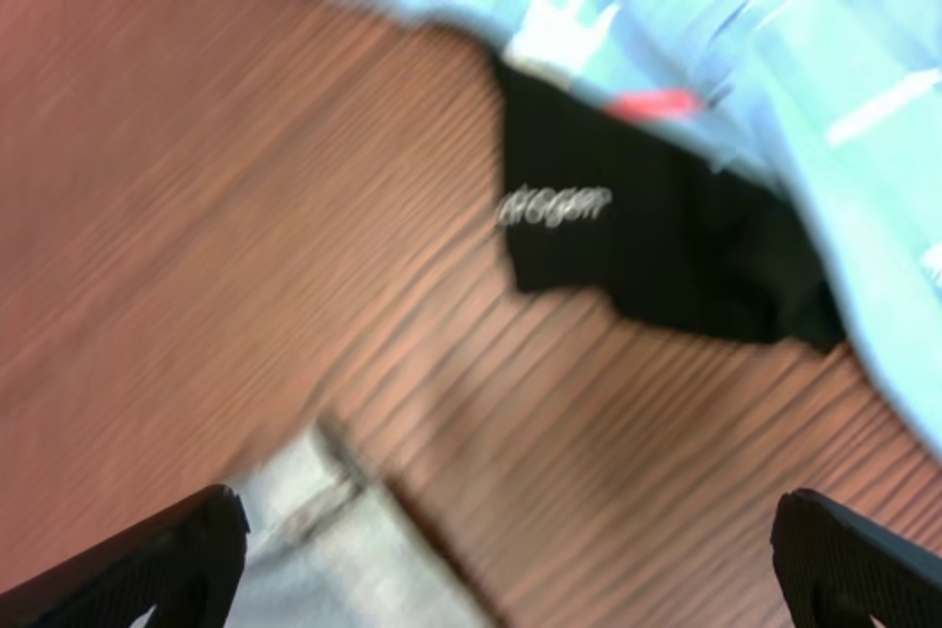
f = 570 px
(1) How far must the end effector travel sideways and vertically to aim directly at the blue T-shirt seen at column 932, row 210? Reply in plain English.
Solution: 150 millimeters to the right and 21 millimeters up to line up with the blue T-shirt seen at column 932, row 210.
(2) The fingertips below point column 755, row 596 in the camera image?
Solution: No.
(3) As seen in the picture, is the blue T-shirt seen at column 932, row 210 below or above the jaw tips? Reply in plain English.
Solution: The blue T-shirt seen at column 932, row 210 appears above the jaw tips in the picture.
